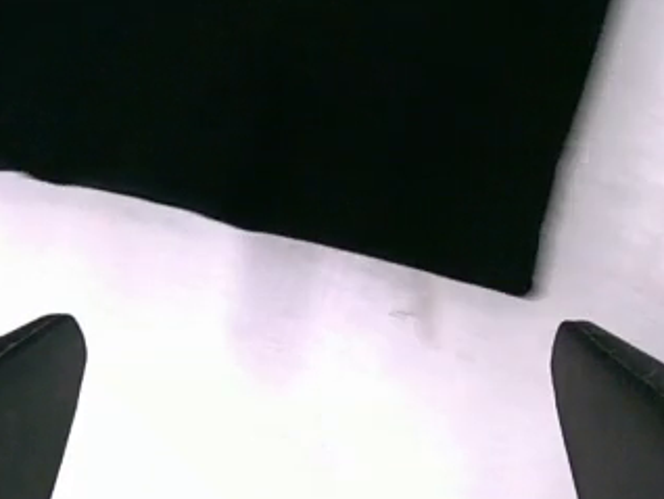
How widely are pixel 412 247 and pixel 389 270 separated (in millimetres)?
15

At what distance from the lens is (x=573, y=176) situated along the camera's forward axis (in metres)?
0.255

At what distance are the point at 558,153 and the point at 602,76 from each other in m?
0.027

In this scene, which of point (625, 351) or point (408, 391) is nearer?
point (625, 351)

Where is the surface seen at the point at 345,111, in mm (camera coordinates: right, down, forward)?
(4, -42, 248)

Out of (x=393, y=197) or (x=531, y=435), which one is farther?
(x=531, y=435)

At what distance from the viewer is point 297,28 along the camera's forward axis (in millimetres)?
241

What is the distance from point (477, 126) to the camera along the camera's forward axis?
0.249m

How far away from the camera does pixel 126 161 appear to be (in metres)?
0.256

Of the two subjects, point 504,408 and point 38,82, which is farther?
point 504,408

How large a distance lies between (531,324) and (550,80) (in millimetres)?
80

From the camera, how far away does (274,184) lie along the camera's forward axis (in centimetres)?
25.5

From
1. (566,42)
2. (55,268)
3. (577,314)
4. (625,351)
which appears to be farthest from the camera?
(55,268)

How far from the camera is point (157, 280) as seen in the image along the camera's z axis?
283 millimetres

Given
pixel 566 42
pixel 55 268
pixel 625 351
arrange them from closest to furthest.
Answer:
1. pixel 625 351
2. pixel 566 42
3. pixel 55 268

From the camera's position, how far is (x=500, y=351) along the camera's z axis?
0.893ft

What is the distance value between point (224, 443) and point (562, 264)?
0.134 metres

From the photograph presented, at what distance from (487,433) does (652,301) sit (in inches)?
2.77

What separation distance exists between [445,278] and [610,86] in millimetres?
79

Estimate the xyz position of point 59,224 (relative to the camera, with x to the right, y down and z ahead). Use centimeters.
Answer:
(-9.4, -0.9, 28.3)

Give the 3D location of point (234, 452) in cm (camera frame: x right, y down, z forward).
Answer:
(-3.5, 7.3, 29.5)

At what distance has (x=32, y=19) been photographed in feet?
0.818

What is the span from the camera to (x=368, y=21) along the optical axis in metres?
0.241
